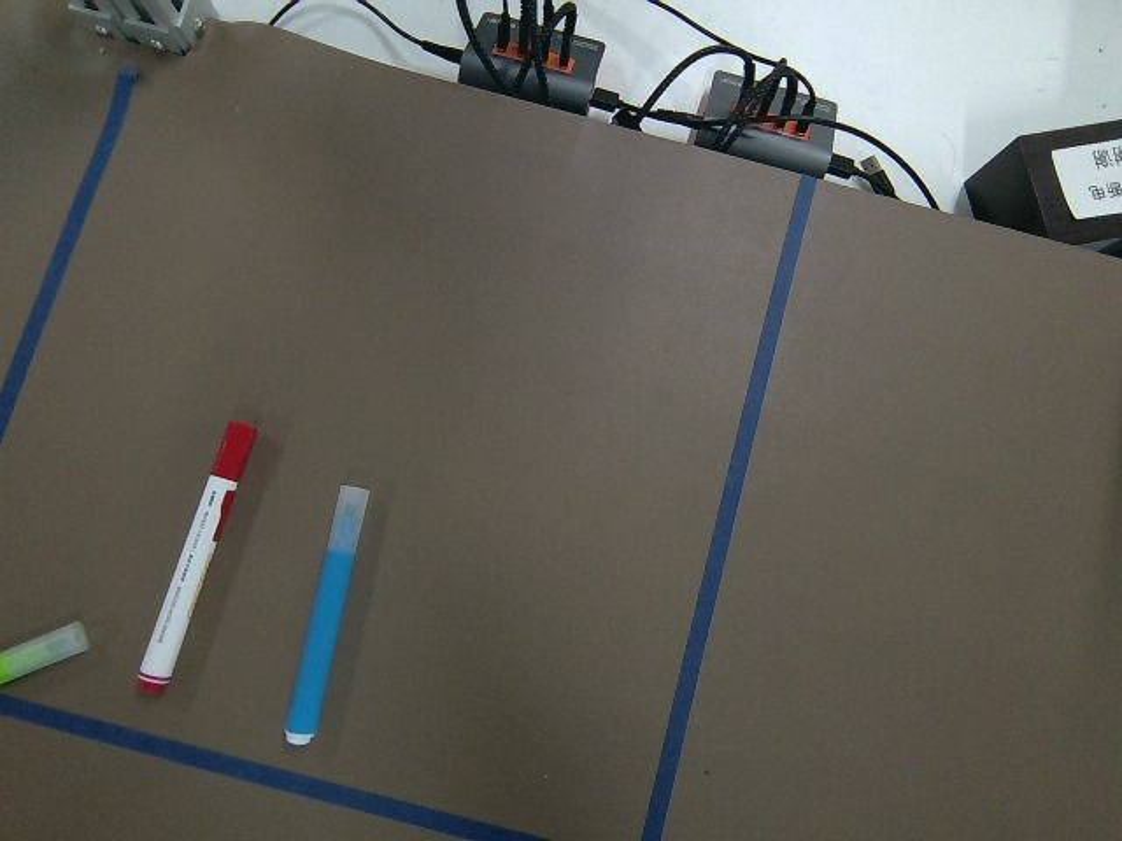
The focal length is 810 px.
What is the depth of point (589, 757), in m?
0.426
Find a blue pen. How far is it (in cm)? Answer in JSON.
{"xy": [305, 708], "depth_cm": 41.3}
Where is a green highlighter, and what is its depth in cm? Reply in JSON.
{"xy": [41, 652], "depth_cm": 41.2}
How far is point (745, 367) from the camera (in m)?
0.465
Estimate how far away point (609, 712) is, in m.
0.430
